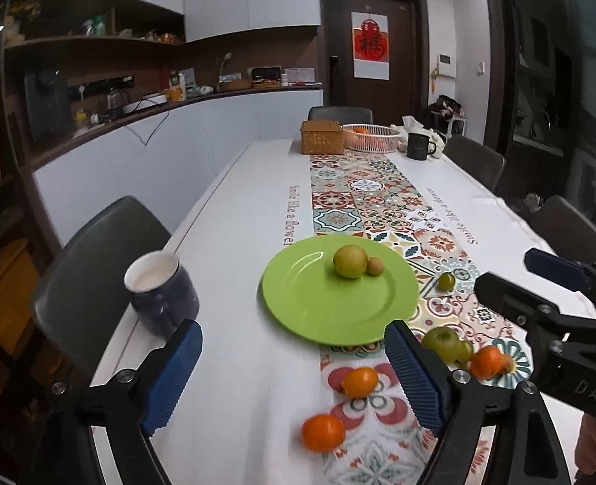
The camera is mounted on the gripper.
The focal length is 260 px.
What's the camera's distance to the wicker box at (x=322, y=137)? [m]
0.906 metres or so.

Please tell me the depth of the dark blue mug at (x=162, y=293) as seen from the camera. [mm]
Somewhere near 271 millimetres.

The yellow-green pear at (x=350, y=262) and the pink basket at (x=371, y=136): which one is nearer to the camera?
The yellow-green pear is nearer.

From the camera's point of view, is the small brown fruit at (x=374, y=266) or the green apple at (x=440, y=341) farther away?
The small brown fruit is more distant.

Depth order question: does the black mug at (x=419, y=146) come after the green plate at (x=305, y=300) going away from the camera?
Yes

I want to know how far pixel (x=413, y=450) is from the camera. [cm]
That's 17.9 centimetres.

